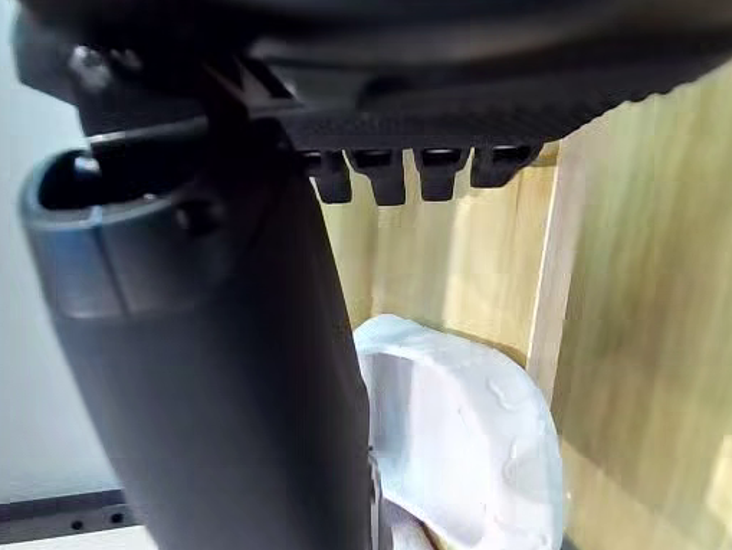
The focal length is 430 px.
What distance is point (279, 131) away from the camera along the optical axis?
2.38 inches

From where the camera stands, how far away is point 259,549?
0.234 feet

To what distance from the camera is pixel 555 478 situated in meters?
0.167

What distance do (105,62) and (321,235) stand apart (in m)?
0.035

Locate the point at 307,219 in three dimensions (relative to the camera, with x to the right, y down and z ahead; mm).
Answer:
(-9, -8, 64)

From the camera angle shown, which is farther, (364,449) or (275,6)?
(364,449)

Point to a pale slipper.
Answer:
(463,442)

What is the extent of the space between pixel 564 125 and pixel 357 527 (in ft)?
0.258

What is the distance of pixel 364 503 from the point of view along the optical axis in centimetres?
8.5

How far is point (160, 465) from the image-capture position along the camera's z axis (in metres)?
0.062

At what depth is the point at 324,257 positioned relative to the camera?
7.0 cm

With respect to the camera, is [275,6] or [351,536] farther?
[351,536]

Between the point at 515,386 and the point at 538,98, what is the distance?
6.04 inches

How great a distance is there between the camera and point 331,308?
2.84 inches

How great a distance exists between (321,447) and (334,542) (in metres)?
0.021

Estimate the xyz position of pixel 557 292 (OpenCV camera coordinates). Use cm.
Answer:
(7.8, 0.7, 17.2)

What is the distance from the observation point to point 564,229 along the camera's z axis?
16.4 cm

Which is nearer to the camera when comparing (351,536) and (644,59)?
(644,59)
